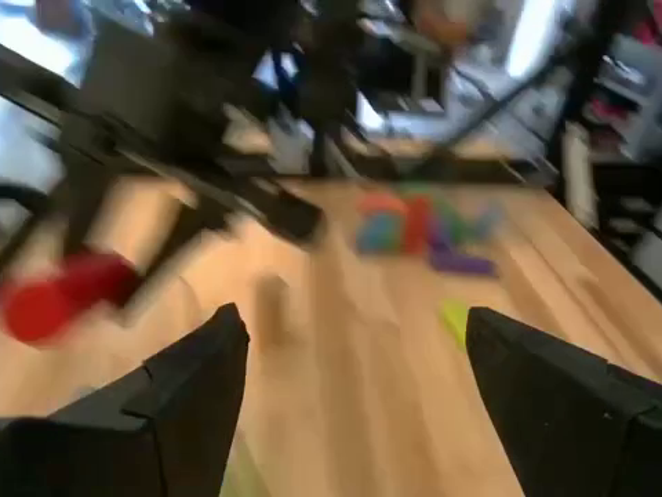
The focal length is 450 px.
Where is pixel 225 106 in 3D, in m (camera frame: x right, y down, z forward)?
(-0.049, -0.065, 0.205)

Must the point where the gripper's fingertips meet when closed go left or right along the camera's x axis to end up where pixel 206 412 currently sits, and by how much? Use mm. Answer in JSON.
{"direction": "left", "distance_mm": 28}

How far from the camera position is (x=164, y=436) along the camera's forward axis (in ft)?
0.200

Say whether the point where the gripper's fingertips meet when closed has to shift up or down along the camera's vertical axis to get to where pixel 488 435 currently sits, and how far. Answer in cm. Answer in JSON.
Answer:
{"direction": "down", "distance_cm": 13.1}

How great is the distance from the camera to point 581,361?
77 millimetres

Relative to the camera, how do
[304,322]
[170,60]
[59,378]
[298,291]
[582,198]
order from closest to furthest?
1. [170,60]
2. [59,378]
3. [304,322]
4. [298,291]
5. [582,198]

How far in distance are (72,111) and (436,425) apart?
0.334 meters

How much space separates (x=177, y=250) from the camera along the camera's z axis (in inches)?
8.72

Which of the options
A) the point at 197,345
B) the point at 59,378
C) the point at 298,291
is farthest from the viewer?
the point at 298,291

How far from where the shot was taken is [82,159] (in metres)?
0.205

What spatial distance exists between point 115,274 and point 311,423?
0.686 feet

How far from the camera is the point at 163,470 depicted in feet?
0.199

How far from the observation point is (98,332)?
41.0 centimetres

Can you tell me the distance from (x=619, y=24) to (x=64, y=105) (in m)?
0.672

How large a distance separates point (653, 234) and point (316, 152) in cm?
62.2

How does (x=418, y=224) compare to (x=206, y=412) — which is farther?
(x=418, y=224)

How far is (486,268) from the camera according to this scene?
53.0 cm

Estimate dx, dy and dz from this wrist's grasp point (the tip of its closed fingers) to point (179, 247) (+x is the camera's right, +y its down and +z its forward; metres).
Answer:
(-0.082, -0.021, 0.112)

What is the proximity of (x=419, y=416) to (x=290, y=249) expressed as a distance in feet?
0.832

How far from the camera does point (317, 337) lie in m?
0.431

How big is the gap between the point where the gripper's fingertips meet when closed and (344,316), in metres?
0.352

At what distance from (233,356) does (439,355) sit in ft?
1.207

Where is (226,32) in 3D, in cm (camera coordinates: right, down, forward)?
(-5.0, -10.4, 21.4)

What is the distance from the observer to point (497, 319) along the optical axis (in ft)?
0.318

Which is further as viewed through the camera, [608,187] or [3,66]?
[608,187]

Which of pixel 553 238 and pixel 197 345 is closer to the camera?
pixel 197 345

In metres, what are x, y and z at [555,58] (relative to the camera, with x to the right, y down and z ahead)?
(0.307, -0.260, 0.621)
